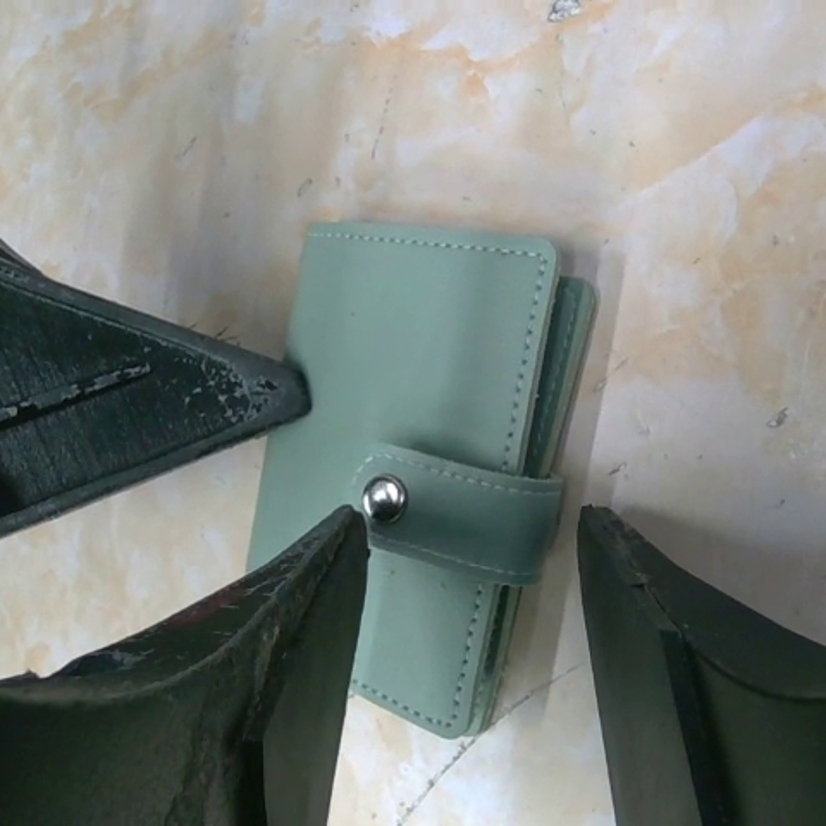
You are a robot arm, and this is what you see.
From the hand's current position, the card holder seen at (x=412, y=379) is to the left.
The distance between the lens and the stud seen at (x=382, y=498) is 0.15 meters.
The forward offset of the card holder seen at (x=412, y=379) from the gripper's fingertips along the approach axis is 0.03 meters.
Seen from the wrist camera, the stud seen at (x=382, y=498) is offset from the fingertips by 0.02 meters to the left.
